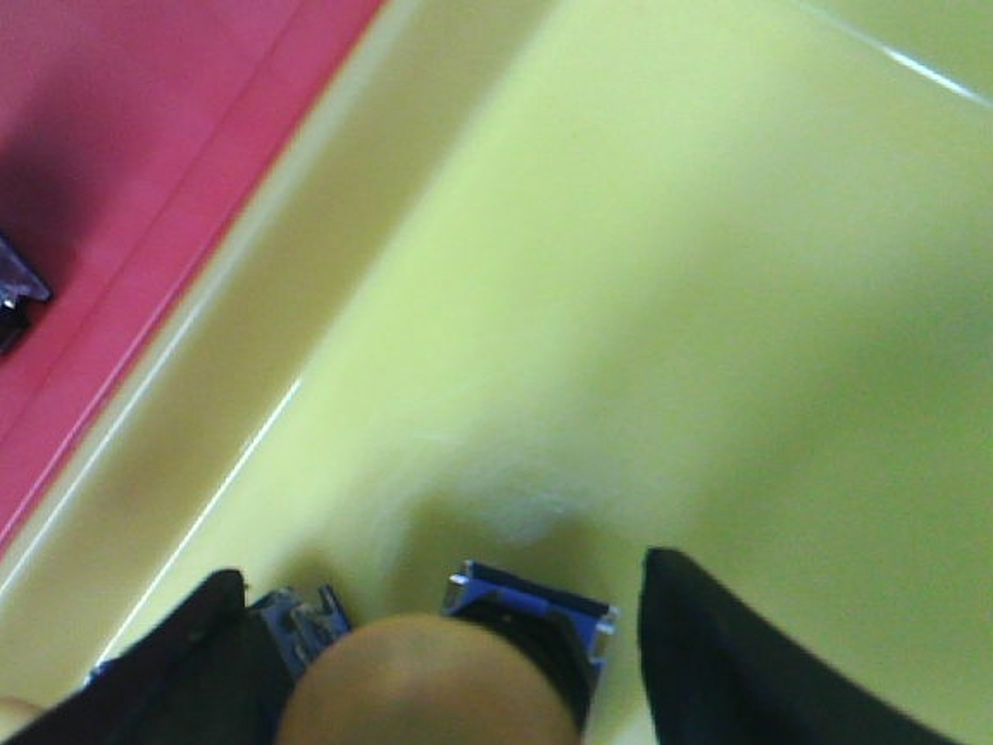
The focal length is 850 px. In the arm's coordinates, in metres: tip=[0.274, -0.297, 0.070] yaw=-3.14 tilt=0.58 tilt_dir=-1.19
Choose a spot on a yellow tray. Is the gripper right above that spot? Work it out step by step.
Yellow tray: pixel (597, 283)
Spot straight below the gripper: (457, 627)
Error right in the picture ≈ 0.018 m
Error up in the picture ≈ 0.063 m
Picture right, in the arm's axes = (cos(yaw), sin(yaw)) = (cos(-3.14), sin(-3.14)) = (-1.000, -0.002)
Picture up, in the arm's axes = (-sin(yaw), cos(yaw)) = (0.002, -1.000)
Move = error right × picture right + error up × picture up = 0.018 × (-1.000, -0.002) + 0.063 × (0.002, -1.000) = (-0.018, -0.063) m
Target = tip + move = (0.274, -0.297) + (-0.018, -0.063) = (0.256, -0.360) m
Length of the move = √((-0.018)² + (-0.063)²) = 0.066 m
Lined up (within 0.02 m)? 0.066 ≥ 0.02, so no
